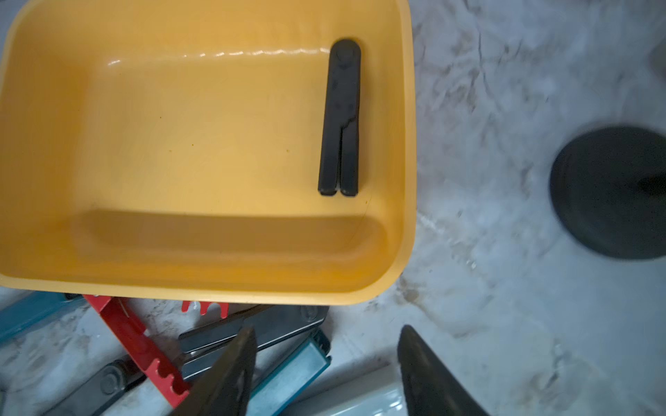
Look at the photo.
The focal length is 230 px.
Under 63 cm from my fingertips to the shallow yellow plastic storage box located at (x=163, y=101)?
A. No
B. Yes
B
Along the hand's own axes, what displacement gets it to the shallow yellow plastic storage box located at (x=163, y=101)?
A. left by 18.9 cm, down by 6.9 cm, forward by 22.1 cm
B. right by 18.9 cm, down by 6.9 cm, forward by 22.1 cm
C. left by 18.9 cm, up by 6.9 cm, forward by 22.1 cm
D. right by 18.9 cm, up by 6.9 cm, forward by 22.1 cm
C
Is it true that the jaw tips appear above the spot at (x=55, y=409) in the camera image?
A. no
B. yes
B
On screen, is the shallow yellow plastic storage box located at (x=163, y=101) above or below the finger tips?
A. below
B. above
B
